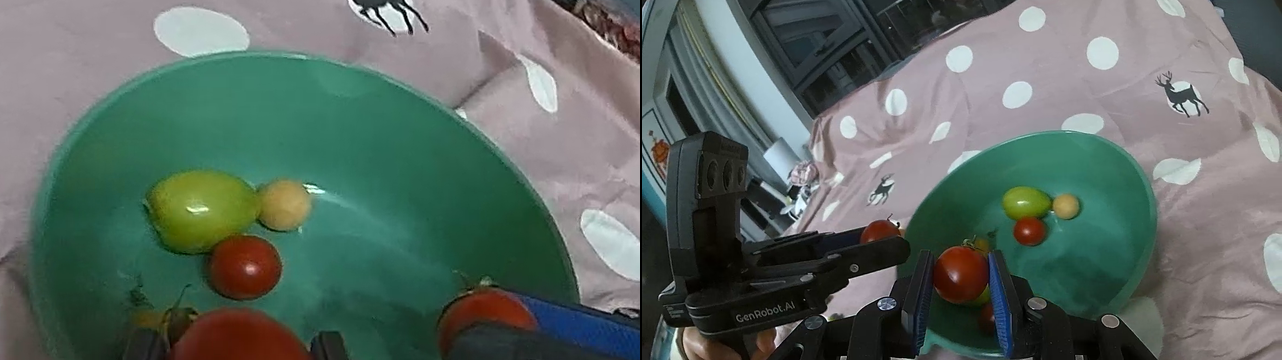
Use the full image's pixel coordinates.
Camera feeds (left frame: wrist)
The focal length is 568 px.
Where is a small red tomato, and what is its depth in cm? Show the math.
Pixel: (244, 266)
Opposite edges: (205, 268), (281, 268)
Size in the image = 281 − 205 = 76 px
Physical size ≈ 3.4 cm
Depth = focal length × physical size / size in the image = 568 × 3.4 / 76 = 25.4 cm
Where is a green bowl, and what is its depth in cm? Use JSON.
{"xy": [428, 118], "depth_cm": 26.2}
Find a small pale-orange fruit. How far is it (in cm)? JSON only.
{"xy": [285, 206], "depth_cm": 27.8}
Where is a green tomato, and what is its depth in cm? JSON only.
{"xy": [203, 208], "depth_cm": 25.2}
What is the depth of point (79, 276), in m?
0.21
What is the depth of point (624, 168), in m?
0.44
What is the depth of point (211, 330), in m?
0.11
